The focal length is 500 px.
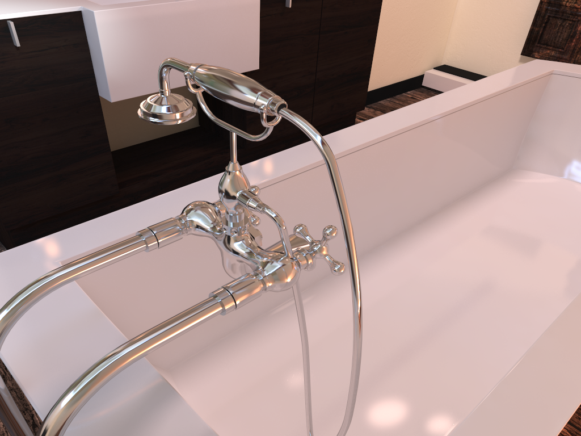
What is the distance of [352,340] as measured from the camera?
123 cm

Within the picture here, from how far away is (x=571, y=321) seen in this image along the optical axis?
2.53 ft

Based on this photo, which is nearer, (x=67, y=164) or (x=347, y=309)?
(x=347, y=309)

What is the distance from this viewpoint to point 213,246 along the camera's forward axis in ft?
3.52

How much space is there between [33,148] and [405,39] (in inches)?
99.9

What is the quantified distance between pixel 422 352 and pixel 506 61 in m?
2.90

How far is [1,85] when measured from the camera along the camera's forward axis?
4.70ft

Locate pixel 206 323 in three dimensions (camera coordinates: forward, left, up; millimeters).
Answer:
(1171, 195, -200)

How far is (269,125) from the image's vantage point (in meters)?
0.49

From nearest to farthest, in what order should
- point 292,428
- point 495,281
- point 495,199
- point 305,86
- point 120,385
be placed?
point 120,385 → point 292,428 → point 495,281 → point 495,199 → point 305,86

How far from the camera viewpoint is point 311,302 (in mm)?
1327

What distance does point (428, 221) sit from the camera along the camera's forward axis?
1670mm

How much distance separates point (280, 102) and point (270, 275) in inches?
8.0

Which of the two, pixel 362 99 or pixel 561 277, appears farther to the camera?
pixel 362 99

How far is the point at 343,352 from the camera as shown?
1197mm

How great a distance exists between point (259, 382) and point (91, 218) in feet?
3.65

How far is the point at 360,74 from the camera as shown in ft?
8.35

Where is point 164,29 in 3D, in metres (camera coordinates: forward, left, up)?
(1.61, 0.40, 0.67)

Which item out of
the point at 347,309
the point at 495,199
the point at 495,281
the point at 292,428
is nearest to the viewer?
the point at 292,428

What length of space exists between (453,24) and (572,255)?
8.50ft

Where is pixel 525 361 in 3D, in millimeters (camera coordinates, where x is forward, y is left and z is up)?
(706, -330, -173)

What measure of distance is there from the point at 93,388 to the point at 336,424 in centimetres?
68

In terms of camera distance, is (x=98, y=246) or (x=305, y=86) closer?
(x=98, y=246)
